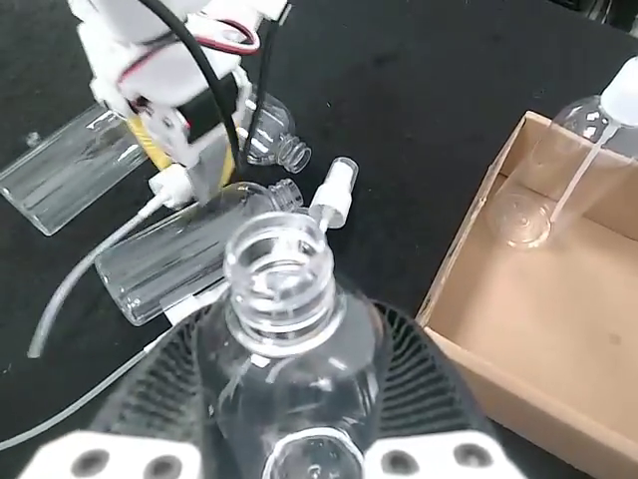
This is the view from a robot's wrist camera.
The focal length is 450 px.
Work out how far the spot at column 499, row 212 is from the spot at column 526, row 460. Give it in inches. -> About 5.4 inches
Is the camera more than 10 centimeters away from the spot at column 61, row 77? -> Yes
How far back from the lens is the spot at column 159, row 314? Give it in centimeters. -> About 25.8 centimeters
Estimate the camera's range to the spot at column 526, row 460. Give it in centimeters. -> About 23.4 centimeters
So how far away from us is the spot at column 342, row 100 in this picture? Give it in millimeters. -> About 323 millimeters
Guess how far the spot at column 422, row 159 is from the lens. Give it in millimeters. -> About 305 millimeters
